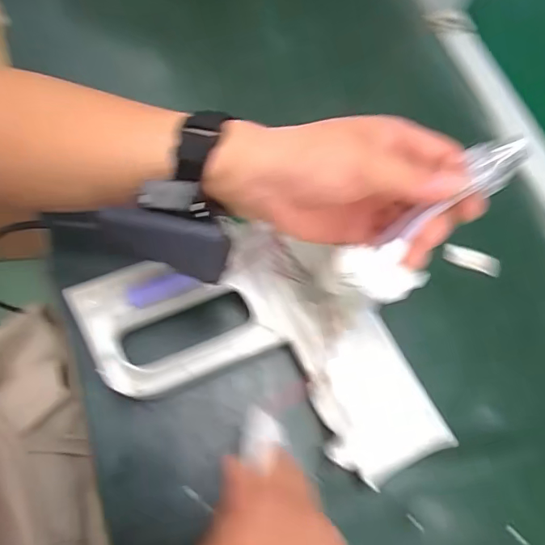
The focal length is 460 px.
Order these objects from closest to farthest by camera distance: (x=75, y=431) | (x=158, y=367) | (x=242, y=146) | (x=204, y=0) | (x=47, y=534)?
(x=242, y=146)
(x=158, y=367)
(x=47, y=534)
(x=75, y=431)
(x=204, y=0)

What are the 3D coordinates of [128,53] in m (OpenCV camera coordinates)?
(-0.159, -0.241, 0.509)

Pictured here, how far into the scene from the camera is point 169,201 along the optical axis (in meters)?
0.241

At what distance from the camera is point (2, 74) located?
259 millimetres

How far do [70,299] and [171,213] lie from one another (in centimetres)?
12.1

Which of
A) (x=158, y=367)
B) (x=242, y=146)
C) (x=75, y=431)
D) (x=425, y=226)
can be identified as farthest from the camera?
(x=75, y=431)

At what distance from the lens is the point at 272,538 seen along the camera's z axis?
0.201 m

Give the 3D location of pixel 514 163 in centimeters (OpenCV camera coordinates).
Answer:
(11.2, -5.0, 21.4)

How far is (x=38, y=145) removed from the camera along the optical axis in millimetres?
251

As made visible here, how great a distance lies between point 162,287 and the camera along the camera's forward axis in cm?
31.7

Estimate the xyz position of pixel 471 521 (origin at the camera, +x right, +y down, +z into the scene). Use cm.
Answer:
(13.4, 16.8, 31.3)

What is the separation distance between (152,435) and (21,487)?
5.25 inches

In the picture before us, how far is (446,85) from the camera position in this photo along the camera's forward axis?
1.659 feet

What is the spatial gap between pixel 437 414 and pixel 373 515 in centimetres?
8.0

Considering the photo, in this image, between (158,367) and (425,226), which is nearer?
(425,226)

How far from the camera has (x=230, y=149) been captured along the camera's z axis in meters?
0.251

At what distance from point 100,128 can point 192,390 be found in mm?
182

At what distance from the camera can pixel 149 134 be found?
0.258 meters

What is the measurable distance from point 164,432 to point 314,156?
0.691 feet

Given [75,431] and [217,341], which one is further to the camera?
[75,431]

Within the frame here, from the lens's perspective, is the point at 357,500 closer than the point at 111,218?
No

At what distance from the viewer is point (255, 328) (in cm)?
31.8

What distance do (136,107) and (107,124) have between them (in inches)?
0.95
